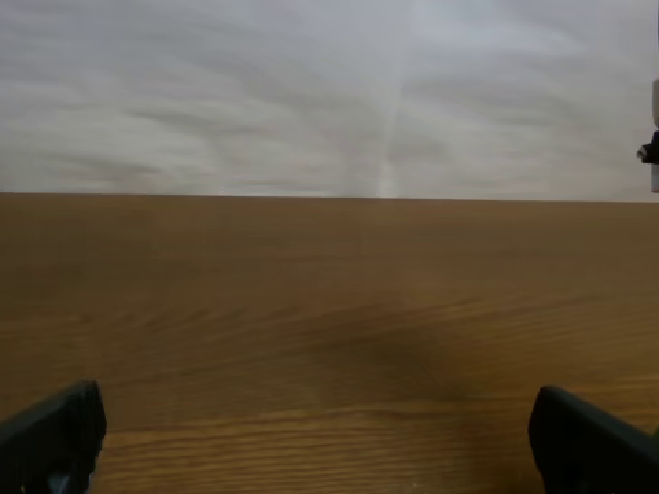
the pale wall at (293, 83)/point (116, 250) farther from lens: the pale wall at (293, 83)
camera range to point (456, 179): 27.9 inches
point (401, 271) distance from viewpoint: 20.0 inches
